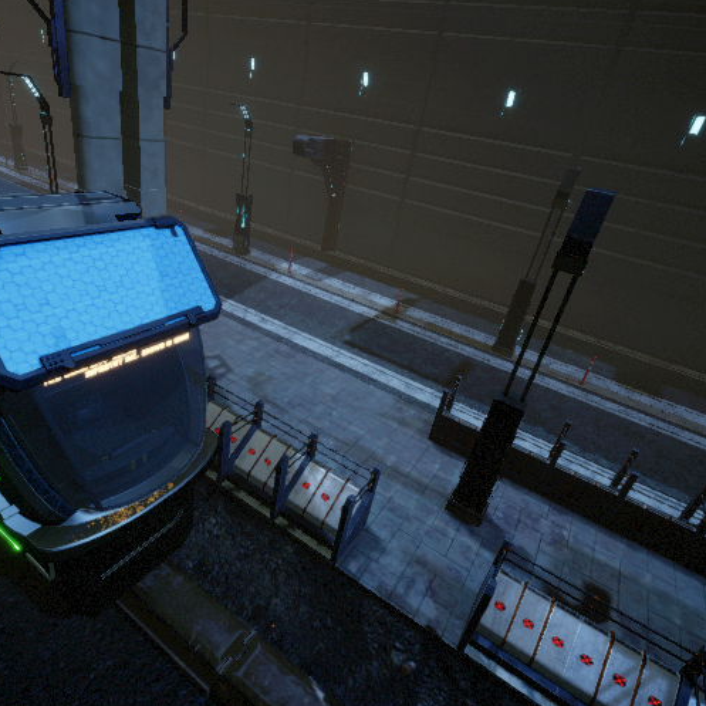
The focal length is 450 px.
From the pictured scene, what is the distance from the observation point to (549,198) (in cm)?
1696

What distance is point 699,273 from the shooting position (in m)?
15.8

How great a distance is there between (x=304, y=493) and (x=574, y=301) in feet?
47.6

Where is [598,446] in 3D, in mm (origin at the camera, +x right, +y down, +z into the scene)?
(5782, 2222, 11277)

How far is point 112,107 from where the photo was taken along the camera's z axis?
9212mm

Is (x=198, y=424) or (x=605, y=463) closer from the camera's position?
(x=198, y=424)

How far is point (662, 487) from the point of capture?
33.9 feet

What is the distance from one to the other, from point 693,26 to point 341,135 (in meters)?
12.2

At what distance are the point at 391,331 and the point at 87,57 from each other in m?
10.4

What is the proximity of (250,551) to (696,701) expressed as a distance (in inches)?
232

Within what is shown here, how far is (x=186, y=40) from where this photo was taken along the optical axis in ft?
73.9

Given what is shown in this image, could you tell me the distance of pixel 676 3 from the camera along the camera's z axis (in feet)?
45.1

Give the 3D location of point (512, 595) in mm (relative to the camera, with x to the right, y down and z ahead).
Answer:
(2138, 3309, 6415)

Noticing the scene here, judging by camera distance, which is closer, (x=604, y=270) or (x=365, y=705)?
(x=365, y=705)

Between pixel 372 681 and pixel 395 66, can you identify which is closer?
pixel 372 681

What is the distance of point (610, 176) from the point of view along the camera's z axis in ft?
52.1

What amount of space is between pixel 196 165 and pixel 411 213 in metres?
13.3

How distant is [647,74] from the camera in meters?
14.6

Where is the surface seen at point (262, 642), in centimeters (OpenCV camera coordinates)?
(-125, 390, 610)

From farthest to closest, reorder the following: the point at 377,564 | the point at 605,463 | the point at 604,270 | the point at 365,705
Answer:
the point at 604,270, the point at 605,463, the point at 377,564, the point at 365,705

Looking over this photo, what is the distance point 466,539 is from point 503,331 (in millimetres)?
8097

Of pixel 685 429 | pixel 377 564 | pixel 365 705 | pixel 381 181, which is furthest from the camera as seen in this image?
pixel 381 181

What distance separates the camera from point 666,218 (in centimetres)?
1555
